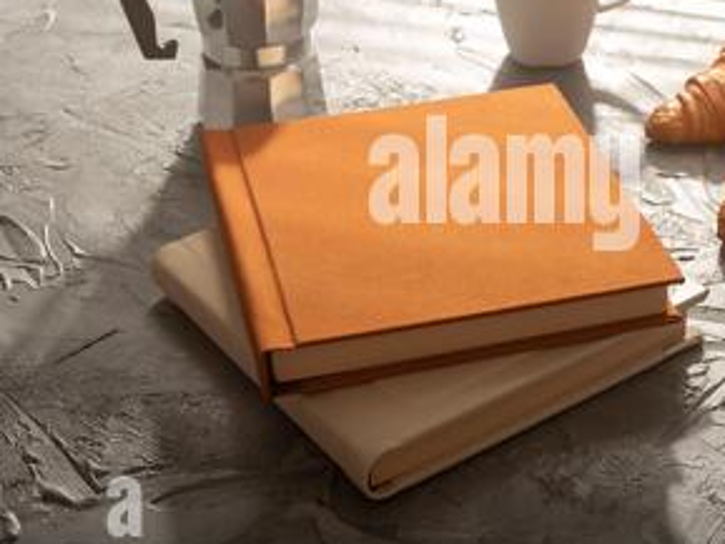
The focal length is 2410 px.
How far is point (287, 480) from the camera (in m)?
1.042
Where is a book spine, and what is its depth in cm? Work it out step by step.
Location: (247, 254)
Endpoints: (216, 131), (274, 394)
Apparent size = √((274 − 216)² + (394 − 131)²) = 269 px
Physical size ≈ 12.3 cm
Distance = focal length × physical size / apparent size = 2410 × 12.3 / 269 = 110.2 cm
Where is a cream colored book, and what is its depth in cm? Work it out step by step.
Location: (415, 402)
Endpoints: (164, 292), (696, 342)
Apparent size = √((696 − 164)² + (342 − 292)²) = 534 px
Physical size ≈ 23.4 cm
Distance = focal length × physical size / apparent size = 2410 × 23.4 / 534 = 105.6 cm
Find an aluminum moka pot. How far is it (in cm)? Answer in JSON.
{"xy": [242, 13], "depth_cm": 122.8}
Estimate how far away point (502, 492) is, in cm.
103.7
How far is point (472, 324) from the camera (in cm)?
106.4
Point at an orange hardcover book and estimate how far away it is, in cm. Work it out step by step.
Location: (430, 236)
Endpoints: (224, 236), (650, 231)
Apparent size = √((650 − 224)² + (236 − 231)²) = 426 px
Physical size ≈ 19.6 cm
Distance = focal length × physical size / apparent size = 2410 × 19.6 / 426 = 110.9 cm
